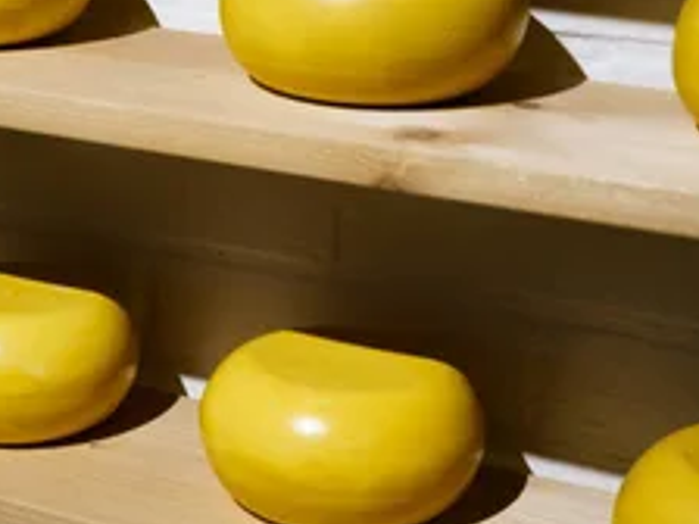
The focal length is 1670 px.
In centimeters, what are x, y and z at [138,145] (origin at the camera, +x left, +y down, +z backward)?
(13, -7, -105)

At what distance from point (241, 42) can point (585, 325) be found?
1.17ft

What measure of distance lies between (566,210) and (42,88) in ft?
1.15

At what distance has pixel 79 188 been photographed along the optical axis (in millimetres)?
1384

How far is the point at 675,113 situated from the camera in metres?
1.08

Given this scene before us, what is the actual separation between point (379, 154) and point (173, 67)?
0.23 metres

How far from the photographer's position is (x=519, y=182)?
959mm

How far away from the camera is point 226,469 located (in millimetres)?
1150

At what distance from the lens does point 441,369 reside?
1.18 meters

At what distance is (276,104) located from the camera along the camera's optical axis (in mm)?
1065

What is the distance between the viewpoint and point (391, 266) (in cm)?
130

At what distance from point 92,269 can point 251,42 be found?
41 centimetres

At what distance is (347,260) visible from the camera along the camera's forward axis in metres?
1.31

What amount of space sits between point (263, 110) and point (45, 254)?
43cm

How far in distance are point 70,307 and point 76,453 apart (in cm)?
11

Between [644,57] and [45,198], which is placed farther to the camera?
[45,198]

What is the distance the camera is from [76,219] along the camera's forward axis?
1.39 meters

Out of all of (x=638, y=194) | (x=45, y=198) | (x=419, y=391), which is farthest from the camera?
(x=45, y=198)

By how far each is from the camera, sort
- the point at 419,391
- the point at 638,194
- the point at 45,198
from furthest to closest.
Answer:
the point at 45,198
the point at 419,391
the point at 638,194

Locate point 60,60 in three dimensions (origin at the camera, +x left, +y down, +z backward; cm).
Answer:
(20, -14, -115)

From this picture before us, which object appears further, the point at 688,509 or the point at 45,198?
the point at 45,198

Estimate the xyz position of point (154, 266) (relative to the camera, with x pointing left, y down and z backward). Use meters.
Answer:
(0.16, 0.00, -1.37)

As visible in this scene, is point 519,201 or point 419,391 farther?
point 419,391
